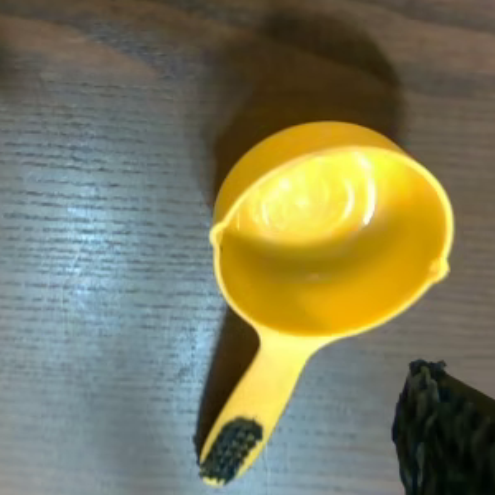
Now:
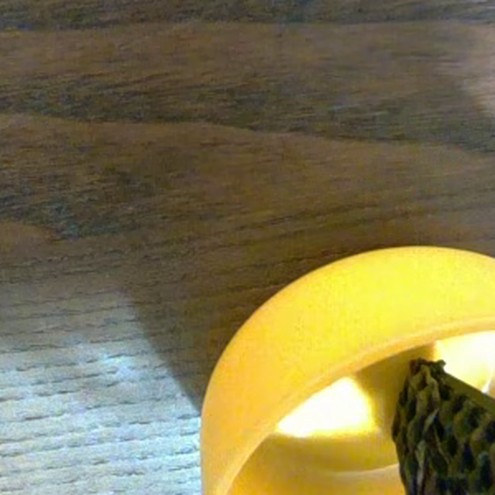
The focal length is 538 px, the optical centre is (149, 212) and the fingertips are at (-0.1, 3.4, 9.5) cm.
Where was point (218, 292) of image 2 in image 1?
[236, 129]
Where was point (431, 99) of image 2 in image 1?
[365, 46]
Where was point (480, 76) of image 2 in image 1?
[391, 39]
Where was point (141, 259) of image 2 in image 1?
[201, 100]
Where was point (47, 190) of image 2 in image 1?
[163, 48]
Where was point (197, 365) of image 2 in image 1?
[214, 171]
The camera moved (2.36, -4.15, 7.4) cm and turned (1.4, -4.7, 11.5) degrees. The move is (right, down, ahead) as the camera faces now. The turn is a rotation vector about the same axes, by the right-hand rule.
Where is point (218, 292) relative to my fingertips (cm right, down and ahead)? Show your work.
Same point in image 1: (236, 129)
Lens distortion: small
Corrected for the turn = (236, 129) rotated by (-1.4, 4.7, -11.5) degrees = (264, 121)
Parallax in y = 121 - 292 = -171 px
Pixels from centre = 121 - 212 = -91 px
Depth = (focal length * move down - pixels from centre * move ahead) / parallax = (538 * (-4.15) - (-91) * 7.4) / (-171) = (-2232.7 - (-673.4)) / (-171) = -1559.3 / (-171) = 9.1 cm
Right of the camera = (x - centre x) * depth / focal length = (218 - 149) * 9.1 / 538 = 1.2 cm
Down from the camera = (y - centre y) * depth / focal length = (292 - 212) * 9.1 / 538 = 1.4 cm
Offset = (right, down, depth) - fingertips = (1.2, 1.4, 9.1) - (-0.1, 3.4, 9.5) = (1.3, -2.0, -0.4) cm
Is that point where the fingertips would close? no
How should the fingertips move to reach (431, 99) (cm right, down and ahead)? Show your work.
Same point in image 1: (365, 46)
Lens distortion: small
Corrected for the turn = (365, 46) rotated by (-1.4, 4.7, -11.5) degrees = (378, 10)
Parallax in y = 10 - 99 = -89 px
Pixels from centre = 10 - 212 = -202 px
Depth = (focal length * move down - pixels from centre * move ahead) / parallax = (538 * (-4.15) - (-202) * 7.4) / (-89) = (-2232.7 - (-1494.8)) / (-89) = -737.9 / (-89) = 8.3 cm
Right of the camera = (x - centre x) * depth / focal length = (431 - 149) * 8.3 / 538 = 4.4 cm
Down from the camera = (y - centre y) * depth / focal length = (99 - 212) * 8.3 / 538 = -1.7 cm
Offset = (right, down, depth) - fingertips = (4.4, -1.7, 8.3) - (-0.1, 3.4, 9.5) = (4.5, -5.1, -1.2) cm
Is that point where the fingertips would close? no
